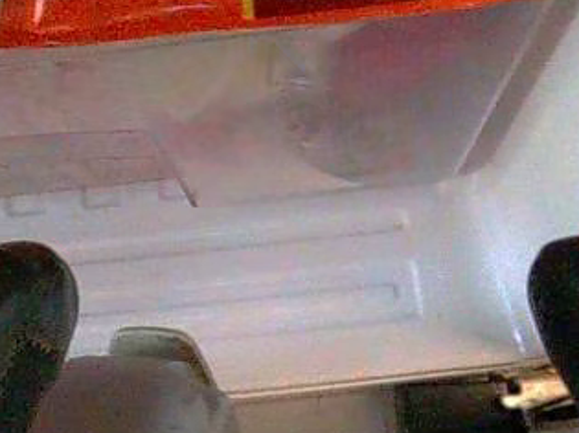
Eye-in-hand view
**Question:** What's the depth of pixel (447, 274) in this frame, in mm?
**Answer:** 485 mm

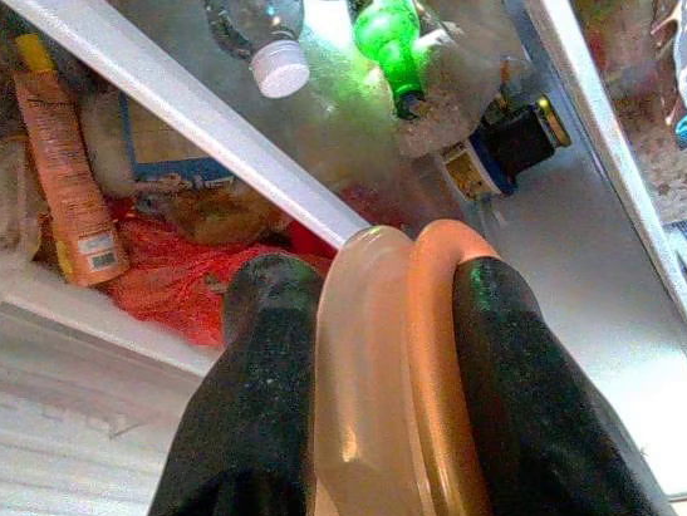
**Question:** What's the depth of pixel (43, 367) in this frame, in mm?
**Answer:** 464 mm

